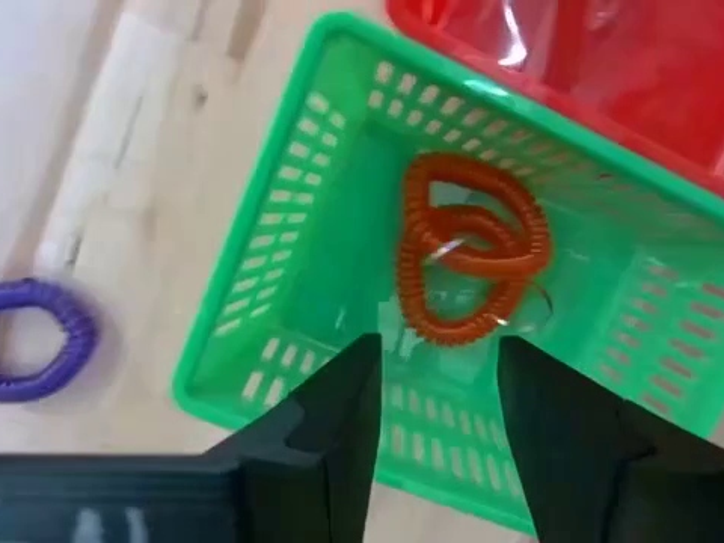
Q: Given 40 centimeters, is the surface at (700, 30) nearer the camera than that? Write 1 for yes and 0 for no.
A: 1
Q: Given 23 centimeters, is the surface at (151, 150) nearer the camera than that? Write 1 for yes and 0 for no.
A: 1
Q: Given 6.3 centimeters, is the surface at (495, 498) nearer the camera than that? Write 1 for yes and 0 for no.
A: 0
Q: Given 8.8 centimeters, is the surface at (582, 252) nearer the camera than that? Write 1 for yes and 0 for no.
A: 0
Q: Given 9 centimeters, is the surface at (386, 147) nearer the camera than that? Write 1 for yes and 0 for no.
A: 0
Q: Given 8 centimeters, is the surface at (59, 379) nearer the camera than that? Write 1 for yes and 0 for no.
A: 0
